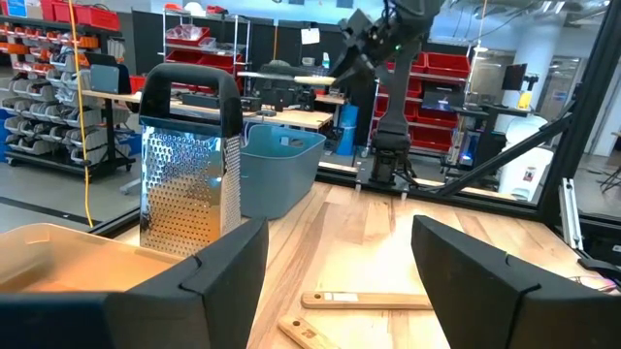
1. Tell me the distance from the viewpoint to the spot at (354, 120). Measure in m. Reply in plain English.
The range from the camera to the spot at (354, 120) is 4.72 metres.
2. Ranking the spot at (350, 294) and the spot at (119, 115) by distance from the camera, which comes out farther? Reply in plain English.
Of the spot at (350, 294) and the spot at (119, 115), the more distant from the viewpoint is the spot at (119, 115).
3. Could you work out the distance between the spot at (308, 49) and the spot at (164, 102) in m? Reply in plain English.
Between the spot at (308, 49) and the spot at (164, 102), the distance is 5.10 metres.
